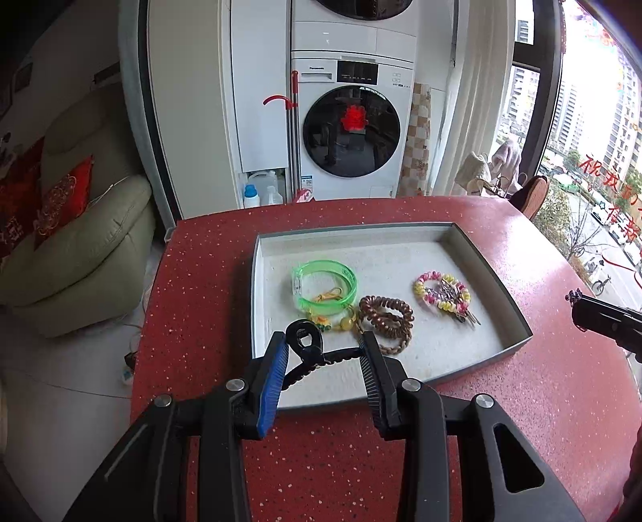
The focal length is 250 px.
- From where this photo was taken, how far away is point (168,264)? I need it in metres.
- 0.318 metres
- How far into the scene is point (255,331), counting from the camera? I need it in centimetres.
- 21.8 centimetres
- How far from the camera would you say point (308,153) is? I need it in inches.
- 43.6 inches
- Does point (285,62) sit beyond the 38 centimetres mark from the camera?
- yep
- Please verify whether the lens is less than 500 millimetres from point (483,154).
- nope
